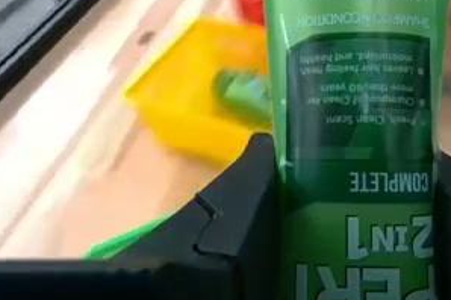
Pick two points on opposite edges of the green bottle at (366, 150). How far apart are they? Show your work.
True size ≈ 2.8 cm
Edge pixels: (274, 150), (435, 150)
Size in pixels = 435 - 274 = 161 px
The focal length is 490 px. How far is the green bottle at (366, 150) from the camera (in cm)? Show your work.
Depth = focal length * true size / size in pixels = 490 * 2.8 / 161 = 8.5 cm
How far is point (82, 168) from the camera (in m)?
0.382
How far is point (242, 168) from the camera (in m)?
0.088
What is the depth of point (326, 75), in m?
0.084
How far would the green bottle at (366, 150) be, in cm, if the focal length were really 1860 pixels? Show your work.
Depth = focal length * true size / size in pixels = 1860 * 2.8 / 161 = 32.3 cm
